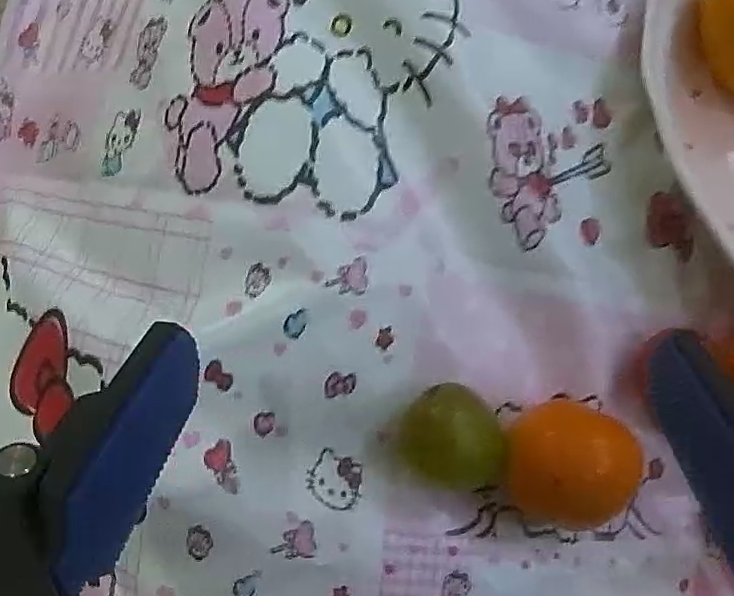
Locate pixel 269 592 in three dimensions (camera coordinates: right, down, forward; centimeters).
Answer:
(-3.0, 8.8, 16.7)

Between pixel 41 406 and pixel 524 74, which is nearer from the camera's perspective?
pixel 41 406

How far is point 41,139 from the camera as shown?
0.735ft

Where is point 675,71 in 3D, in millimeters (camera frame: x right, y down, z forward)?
(126, -88, 216)

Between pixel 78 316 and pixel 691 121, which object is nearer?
pixel 78 316

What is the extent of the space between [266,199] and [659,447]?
15.9 cm

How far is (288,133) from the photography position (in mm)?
189

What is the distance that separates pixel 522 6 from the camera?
207 millimetres

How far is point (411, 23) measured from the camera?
0.20 meters

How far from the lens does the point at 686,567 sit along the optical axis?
18.6 cm

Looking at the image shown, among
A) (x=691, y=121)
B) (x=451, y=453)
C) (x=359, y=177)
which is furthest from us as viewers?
(x=691, y=121)

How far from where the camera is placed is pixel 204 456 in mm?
174

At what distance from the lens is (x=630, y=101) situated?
0.21 metres

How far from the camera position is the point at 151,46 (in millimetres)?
205

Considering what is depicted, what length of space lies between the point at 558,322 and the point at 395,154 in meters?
0.08

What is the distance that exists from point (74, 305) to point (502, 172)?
150 mm

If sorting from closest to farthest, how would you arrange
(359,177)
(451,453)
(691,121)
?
(451,453) → (359,177) → (691,121)

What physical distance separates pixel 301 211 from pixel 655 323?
129 millimetres

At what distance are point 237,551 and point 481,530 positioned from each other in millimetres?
74

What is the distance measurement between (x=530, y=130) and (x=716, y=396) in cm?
13.8

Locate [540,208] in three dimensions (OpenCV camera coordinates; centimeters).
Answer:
(5.8, -2.9, 19.9)

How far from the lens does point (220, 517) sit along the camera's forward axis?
17.0 centimetres
